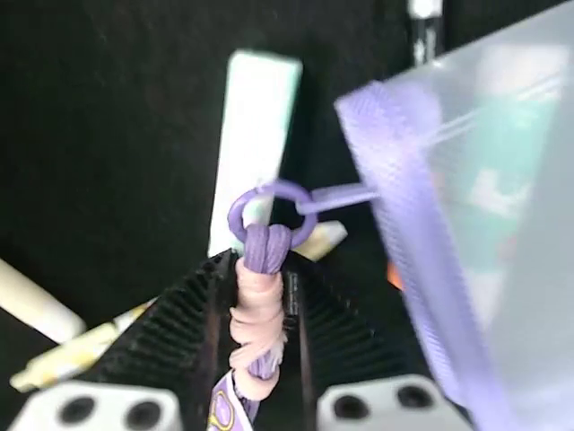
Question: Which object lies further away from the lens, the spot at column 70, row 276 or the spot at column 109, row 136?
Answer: The spot at column 70, row 276

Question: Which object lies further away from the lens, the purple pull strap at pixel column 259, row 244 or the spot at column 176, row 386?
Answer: The purple pull strap at pixel column 259, row 244

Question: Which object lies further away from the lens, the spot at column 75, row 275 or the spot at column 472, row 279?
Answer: The spot at column 75, row 275

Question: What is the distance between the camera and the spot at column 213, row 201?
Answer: 13.5 centimetres

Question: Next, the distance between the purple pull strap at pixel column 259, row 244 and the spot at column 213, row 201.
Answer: 3.2 centimetres

